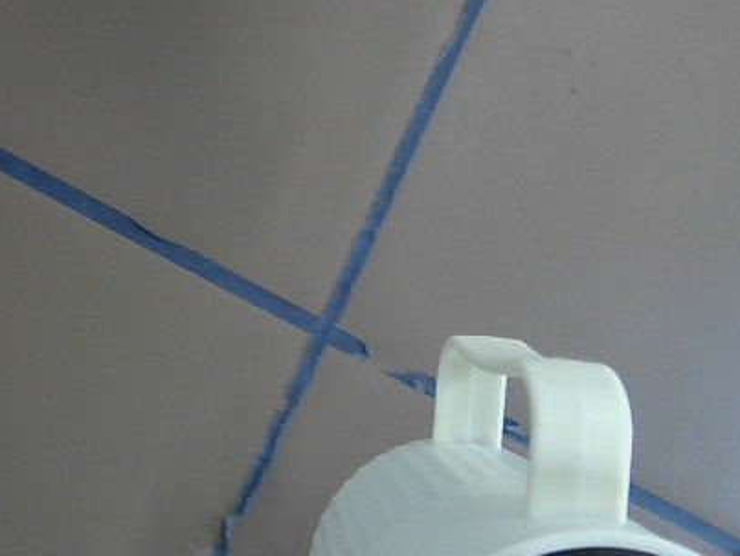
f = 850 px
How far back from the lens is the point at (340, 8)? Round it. 18 inches
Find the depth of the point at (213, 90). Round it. 17 inches
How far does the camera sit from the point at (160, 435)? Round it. 16 inches
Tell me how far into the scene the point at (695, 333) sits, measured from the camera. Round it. 21 inches
